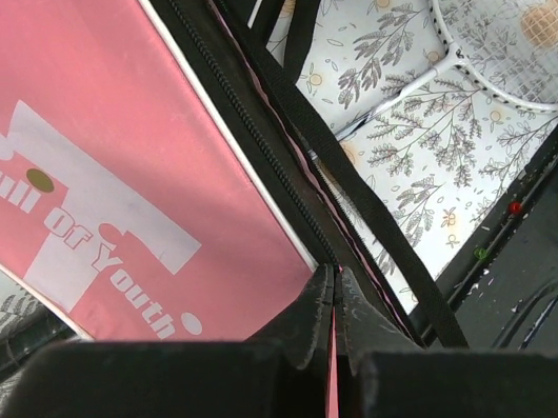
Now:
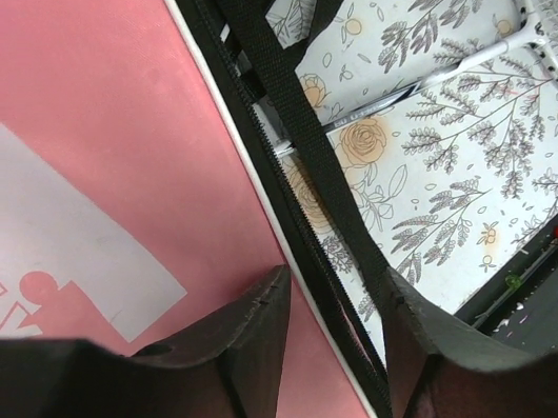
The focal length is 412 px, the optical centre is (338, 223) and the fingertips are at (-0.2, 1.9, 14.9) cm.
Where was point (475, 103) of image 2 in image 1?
[420, 119]
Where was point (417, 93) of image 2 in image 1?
[372, 119]
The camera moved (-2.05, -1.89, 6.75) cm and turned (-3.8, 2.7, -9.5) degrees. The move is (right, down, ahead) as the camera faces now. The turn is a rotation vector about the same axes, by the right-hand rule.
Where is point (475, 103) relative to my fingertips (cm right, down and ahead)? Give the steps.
Match in image 1: (420, 119)
Lens distortion: small
Corrected for the turn = (420, 119) rotated by (3.8, -2.7, 9.5) degrees = (420, 104)
Disparity in x = 420 - 475 = -55 px
Pixels from centre = 420 - 338 = 82 px
Depth = (focal length · move right - pixels from centre · move ahead) / disparity = (412 · (-2.05) - 82 · 6.75) / (-55) = (-844.6 - 553.5) / (-55) = -1398.1 / (-55) = 25.4 cm
Right of the camera = (x - centre x) · depth / focal length = (475 - 338) · 25.4 / 412 = 8.4 cm
Down from the camera = (y - centre y) · depth / focal length = (103 - 223) · 25.4 / 412 = -7.4 cm
Offset = (right, down, depth) - fingertips = (8.4, -7.4, 25.4) - (-0.2, 1.9, 14.9) = (8.6, -9.3, 10.5) cm
If I closed now, would that point be between the fingertips? no
